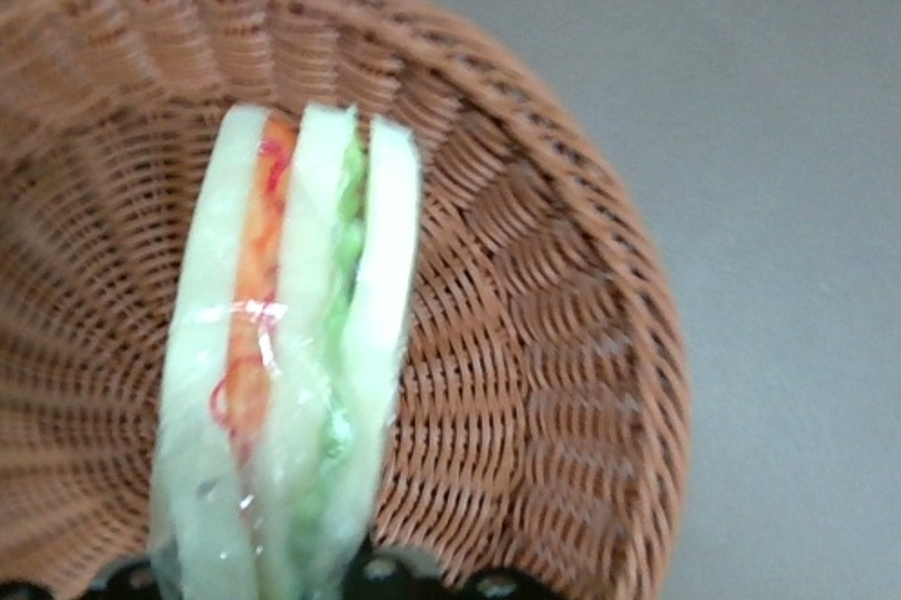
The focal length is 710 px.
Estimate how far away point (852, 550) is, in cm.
27.8
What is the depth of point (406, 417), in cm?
24.8
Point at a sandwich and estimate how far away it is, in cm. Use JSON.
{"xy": [294, 388], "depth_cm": 12.5}
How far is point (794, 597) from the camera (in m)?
0.279
